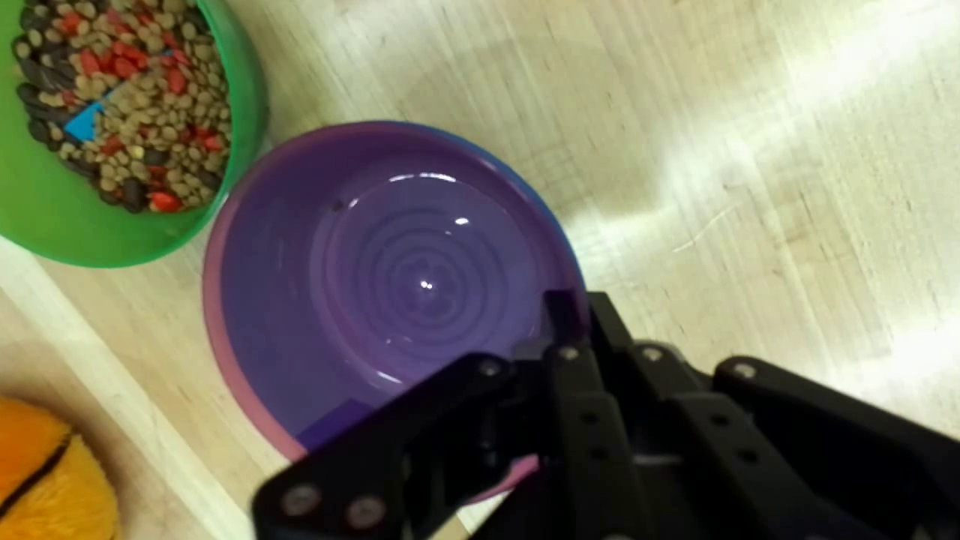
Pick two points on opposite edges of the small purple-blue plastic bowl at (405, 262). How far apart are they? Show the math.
True size ≈ 10.6 cm
Edges: (209, 334), (537, 196)
Size in pixels = √((537 − 209)² + (334 − 196)²) = 356 px
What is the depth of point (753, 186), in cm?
21.1
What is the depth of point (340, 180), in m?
0.18
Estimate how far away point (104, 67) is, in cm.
20.4
